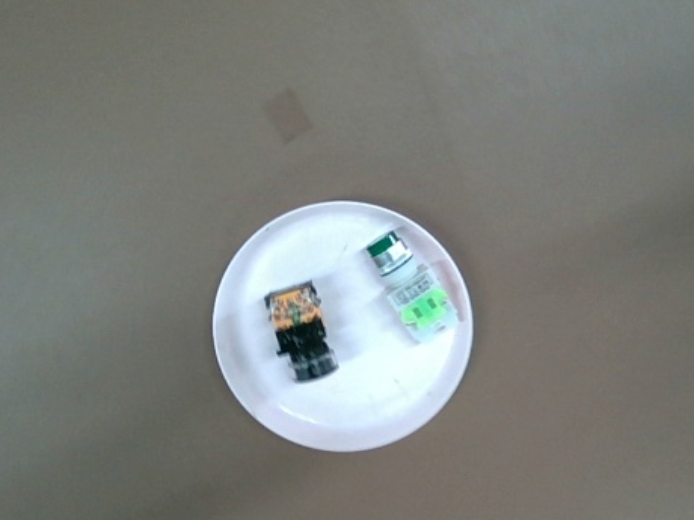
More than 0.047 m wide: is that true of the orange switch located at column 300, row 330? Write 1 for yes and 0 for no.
0
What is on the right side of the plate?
It is a push-button switch with a green button and a bright green part on its body.
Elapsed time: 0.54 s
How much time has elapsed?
0.54 s
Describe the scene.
A round white plate sits on a plain brown surface, holding two push-button style switches. One is black and orange, and the other is white and green. A small darker brown patch is on the surface above the plate.
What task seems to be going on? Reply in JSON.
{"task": "placing switches on a plate or picking them up from it"}
